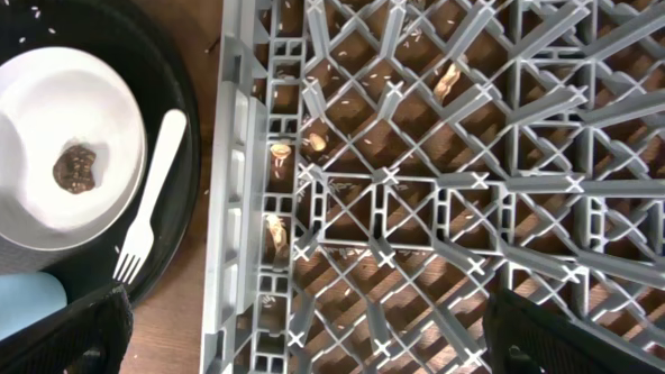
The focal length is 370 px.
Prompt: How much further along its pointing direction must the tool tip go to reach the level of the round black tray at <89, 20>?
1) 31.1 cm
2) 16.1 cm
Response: 1)

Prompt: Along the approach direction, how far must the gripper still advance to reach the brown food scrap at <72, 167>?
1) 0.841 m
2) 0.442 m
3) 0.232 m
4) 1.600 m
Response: 3)

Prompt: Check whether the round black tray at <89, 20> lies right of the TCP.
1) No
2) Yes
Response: 1)

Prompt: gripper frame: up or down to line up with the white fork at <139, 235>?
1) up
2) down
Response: 2)

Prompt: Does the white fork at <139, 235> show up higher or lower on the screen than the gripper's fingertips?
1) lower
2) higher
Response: 2)

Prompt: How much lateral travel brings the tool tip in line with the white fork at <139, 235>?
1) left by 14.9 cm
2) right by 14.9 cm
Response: 1)

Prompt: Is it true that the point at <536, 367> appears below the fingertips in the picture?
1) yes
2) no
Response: 1)

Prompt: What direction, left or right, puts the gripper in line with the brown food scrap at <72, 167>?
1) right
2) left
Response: 2)

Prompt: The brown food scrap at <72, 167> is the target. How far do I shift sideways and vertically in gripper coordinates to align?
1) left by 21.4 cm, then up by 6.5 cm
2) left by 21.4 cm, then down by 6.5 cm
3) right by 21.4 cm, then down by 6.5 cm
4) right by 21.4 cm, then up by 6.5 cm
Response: 2)

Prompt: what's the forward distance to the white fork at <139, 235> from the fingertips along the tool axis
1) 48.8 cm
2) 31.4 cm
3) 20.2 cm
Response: 3)

